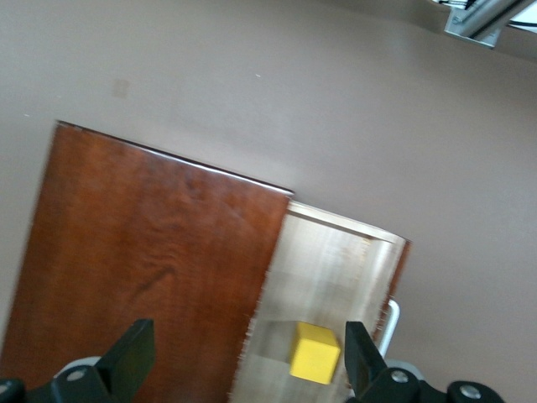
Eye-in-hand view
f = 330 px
<question>Estimate the vertical offset, in the gripper's own frame, from the end-effector axis to the yellow block. Answer in centimeters. Return JSON. Count down as positive.</question>
<answer>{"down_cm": 12.9}</answer>
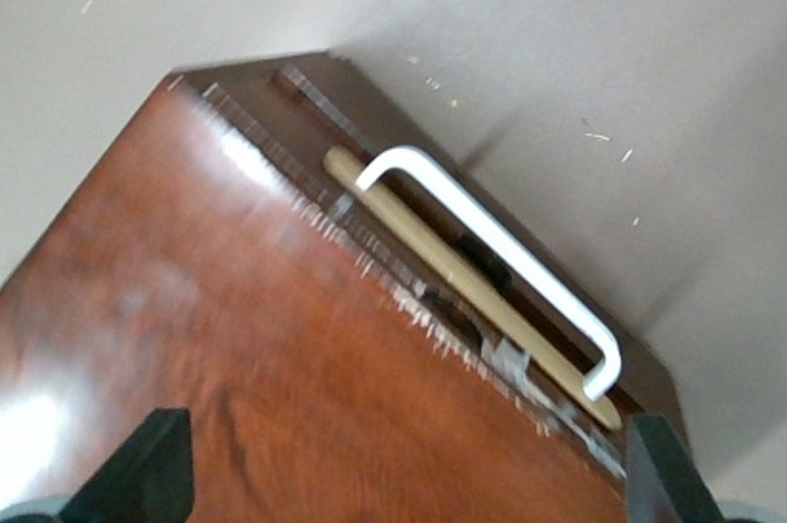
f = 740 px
<question>Estimate the vertical offset, in the gripper's own frame, from the end-effector axis to the glossy dark mahogany box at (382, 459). Answer in centimeters. Return JSON. Use signs: + is down.</question>
<answer>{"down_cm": 9.6}</answer>
